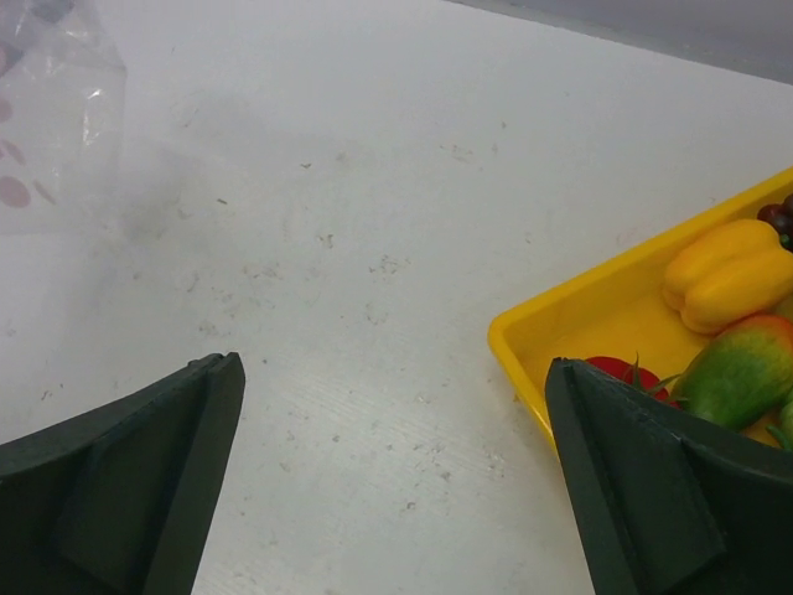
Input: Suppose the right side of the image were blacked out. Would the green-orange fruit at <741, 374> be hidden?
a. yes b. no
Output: a
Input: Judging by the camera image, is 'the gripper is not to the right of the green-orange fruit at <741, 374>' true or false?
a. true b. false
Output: a
